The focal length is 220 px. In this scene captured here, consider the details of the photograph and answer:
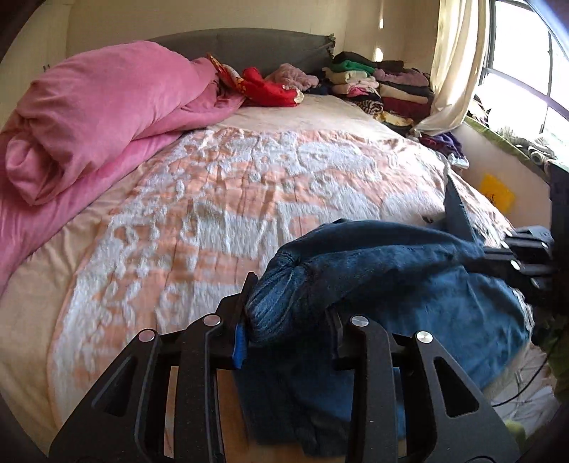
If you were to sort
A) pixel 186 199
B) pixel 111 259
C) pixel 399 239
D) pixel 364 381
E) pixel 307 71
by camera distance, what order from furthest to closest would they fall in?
pixel 307 71
pixel 186 199
pixel 111 259
pixel 399 239
pixel 364 381

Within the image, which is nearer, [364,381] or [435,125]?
[364,381]

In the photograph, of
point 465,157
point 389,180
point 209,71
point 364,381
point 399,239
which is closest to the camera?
point 364,381

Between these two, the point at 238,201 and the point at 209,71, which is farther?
the point at 209,71

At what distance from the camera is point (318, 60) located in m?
1.577

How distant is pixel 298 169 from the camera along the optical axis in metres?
0.416

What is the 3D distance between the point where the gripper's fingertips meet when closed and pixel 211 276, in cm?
12.4

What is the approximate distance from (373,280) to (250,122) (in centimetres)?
72.3

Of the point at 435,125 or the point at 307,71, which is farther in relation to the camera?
the point at 307,71

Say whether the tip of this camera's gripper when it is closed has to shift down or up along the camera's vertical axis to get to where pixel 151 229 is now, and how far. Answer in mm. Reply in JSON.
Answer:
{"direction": "up", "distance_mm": 33}

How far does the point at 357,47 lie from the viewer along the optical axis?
1665 millimetres

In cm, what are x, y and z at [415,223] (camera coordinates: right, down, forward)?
(23.0, -0.7, 33.2)

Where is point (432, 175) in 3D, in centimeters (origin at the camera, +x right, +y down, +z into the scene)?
(43.2, -15.1, 51.8)

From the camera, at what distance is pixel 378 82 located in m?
1.407

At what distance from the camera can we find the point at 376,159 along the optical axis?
50.7 centimetres

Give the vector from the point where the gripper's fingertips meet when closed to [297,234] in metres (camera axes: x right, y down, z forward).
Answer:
(0.019, -0.025, 0.151)

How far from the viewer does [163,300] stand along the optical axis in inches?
7.62

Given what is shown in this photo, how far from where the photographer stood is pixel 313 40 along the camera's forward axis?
1452 mm

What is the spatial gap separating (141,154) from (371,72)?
1.834 metres

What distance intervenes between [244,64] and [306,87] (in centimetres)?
60.1

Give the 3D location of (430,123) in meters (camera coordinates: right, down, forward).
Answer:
(1.186, -0.834, 1.324)

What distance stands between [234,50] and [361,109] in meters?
1.188

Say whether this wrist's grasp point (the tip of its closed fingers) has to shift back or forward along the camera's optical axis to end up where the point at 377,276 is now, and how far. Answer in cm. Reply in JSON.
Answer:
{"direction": "back", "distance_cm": 2.8}

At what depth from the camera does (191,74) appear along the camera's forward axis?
0.470 meters

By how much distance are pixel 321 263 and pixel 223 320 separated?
59 mm

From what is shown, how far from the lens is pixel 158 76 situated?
291 mm

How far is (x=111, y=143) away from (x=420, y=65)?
253.2 centimetres
